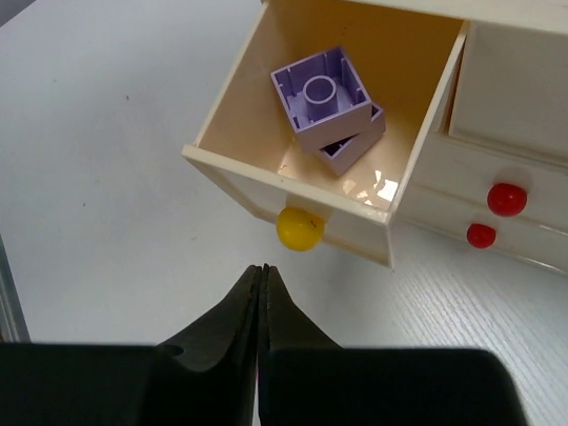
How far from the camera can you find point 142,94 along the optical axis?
0.476m

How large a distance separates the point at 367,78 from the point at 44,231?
41.3cm

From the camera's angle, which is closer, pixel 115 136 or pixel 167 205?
pixel 167 205

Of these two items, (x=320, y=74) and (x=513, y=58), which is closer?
(x=513, y=58)

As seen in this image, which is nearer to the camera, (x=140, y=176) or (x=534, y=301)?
(x=534, y=301)

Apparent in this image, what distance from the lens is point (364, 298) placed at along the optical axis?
341 millimetres

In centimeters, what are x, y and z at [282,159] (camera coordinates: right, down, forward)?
(-0.1, -2.6, 20.0)

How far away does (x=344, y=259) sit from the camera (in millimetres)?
356

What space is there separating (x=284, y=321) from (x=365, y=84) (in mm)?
135

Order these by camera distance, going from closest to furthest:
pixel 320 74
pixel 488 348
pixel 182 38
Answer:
pixel 320 74, pixel 488 348, pixel 182 38

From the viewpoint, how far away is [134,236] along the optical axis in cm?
42.0

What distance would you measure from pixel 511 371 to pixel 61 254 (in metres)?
0.437

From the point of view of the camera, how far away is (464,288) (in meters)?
0.323

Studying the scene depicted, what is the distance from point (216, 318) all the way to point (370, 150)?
0.133 metres

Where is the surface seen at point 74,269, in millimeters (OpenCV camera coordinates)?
(-221, 60, 428)

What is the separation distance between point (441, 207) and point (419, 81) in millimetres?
135

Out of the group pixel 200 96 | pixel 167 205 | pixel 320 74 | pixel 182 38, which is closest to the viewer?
pixel 320 74

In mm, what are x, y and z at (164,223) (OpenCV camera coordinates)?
(-121, 11, 415)

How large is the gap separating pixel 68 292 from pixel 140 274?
86 mm

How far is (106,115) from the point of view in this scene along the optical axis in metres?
0.482

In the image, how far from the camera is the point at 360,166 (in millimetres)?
200

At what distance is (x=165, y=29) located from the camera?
1.630ft

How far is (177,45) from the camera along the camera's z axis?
0.485m
